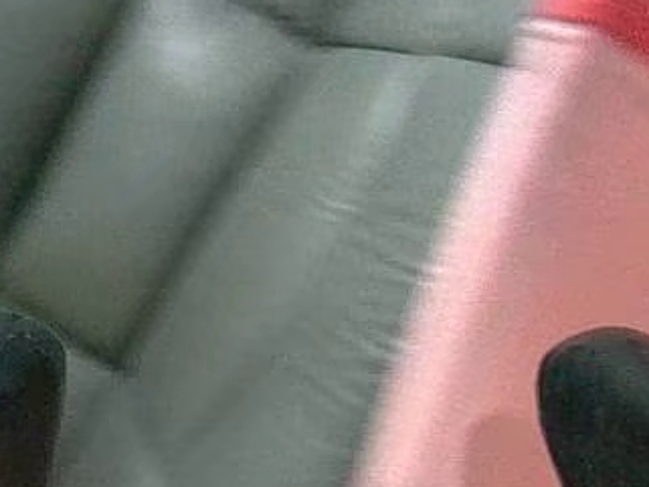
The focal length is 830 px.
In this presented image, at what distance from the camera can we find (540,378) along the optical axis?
10.3 cm

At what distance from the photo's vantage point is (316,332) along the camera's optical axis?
2.498 feet

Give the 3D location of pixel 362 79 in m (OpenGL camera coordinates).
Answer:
(0.041, 0.179, -0.931)

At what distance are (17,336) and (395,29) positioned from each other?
0.890 m

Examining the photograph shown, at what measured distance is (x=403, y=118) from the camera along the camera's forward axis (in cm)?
84.6

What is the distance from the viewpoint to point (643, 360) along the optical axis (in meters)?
0.087

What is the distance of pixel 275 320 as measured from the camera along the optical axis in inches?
33.20

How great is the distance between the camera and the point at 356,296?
0.738 m

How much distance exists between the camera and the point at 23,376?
0.079m

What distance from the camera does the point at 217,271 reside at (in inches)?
38.05

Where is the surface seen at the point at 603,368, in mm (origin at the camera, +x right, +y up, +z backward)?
(30, -14, -90)

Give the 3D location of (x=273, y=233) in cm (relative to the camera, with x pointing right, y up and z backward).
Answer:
(-5.6, 1.0, -91.0)

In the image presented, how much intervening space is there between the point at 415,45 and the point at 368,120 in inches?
3.62

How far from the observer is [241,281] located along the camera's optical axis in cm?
91.3
